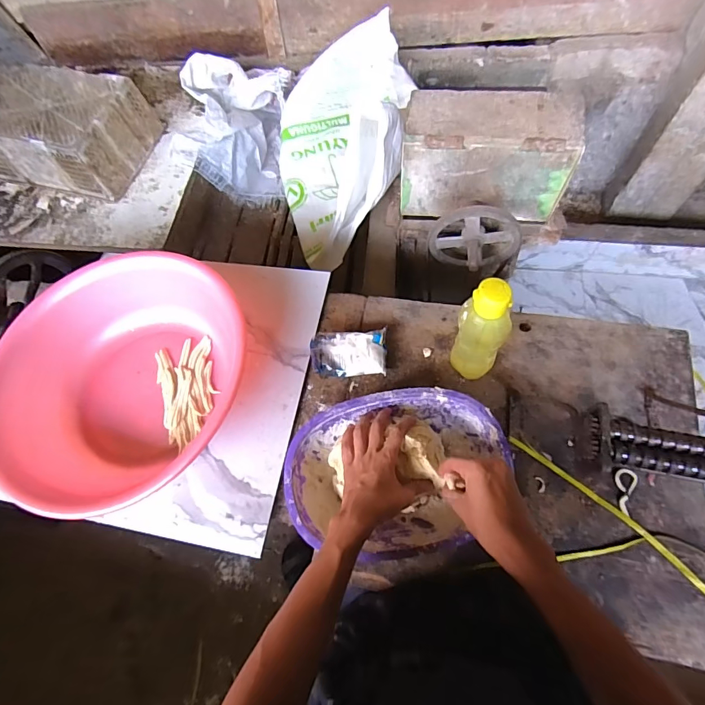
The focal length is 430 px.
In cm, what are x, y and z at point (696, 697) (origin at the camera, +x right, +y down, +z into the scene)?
(101.6, 101.9, 126.0)

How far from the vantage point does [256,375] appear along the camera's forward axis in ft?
2.39

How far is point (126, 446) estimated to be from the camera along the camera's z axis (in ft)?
2.36

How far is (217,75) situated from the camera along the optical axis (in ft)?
4.44

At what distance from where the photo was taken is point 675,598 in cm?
55.5

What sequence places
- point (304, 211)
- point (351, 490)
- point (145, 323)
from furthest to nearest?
point (304, 211) → point (145, 323) → point (351, 490)

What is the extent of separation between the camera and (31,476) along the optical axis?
631mm

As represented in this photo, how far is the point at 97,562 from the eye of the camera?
4.582 feet

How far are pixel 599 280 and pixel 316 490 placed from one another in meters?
1.56

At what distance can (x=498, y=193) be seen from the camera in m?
0.97

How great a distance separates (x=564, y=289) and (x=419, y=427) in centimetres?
136.5

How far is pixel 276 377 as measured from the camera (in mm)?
723

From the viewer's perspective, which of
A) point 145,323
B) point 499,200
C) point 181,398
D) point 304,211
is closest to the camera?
point 181,398

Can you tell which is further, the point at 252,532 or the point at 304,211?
the point at 304,211

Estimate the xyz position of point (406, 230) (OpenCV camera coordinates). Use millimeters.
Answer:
(136, -305, 1065)

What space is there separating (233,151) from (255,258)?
1.160ft

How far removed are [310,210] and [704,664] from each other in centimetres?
116.4

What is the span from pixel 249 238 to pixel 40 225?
0.60 meters

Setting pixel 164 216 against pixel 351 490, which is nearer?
pixel 351 490

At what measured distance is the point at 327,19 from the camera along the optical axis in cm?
138.7

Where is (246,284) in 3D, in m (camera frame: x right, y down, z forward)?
(-0.205, -0.131, 0.825)

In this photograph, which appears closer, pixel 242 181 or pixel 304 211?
pixel 304 211

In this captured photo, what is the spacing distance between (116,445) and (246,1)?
144.7 cm
